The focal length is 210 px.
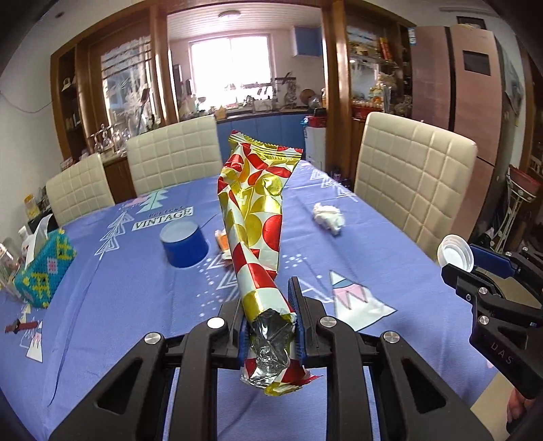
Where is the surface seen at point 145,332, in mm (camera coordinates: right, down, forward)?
(-172, 138, 222)

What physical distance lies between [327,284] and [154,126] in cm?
175.3

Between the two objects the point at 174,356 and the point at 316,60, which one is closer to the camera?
the point at 174,356

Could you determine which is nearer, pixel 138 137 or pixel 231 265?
pixel 231 265

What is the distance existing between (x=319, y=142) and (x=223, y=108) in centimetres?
182.8

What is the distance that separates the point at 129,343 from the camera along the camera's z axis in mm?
205

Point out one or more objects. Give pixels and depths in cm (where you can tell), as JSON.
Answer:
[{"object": "beaded tissue box", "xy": [44, 268]}, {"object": "blue tablecloth", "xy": [112, 305], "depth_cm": 25.5}]

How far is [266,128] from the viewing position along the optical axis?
294.1 cm

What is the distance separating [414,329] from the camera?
7.61 inches

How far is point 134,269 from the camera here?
0.326 m

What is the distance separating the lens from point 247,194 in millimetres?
150

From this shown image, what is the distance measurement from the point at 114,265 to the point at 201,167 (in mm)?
543

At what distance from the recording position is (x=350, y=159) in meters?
1.803

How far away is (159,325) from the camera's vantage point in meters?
0.233

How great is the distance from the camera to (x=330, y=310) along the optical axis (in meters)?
0.239

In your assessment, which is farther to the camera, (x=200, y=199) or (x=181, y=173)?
(x=181, y=173)

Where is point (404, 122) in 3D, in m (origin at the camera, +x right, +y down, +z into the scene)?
(0.377, -0.307, 0.447)

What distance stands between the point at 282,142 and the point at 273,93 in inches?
37.69
